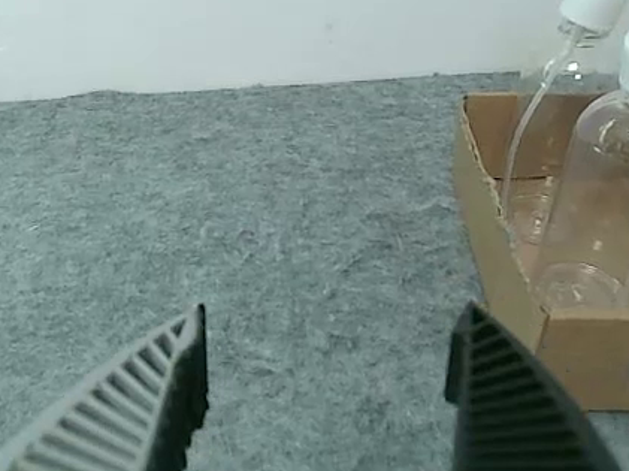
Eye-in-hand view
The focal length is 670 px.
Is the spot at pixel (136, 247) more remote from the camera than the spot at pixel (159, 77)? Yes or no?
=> No.
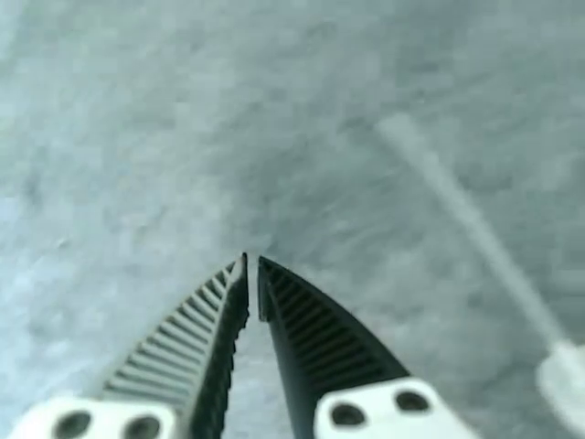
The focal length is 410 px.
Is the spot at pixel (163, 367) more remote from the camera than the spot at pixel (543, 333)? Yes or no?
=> No.
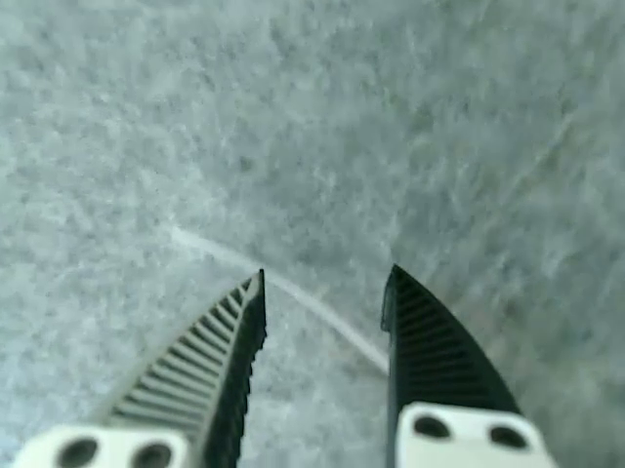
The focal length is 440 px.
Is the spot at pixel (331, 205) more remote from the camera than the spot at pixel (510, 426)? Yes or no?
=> Yes.
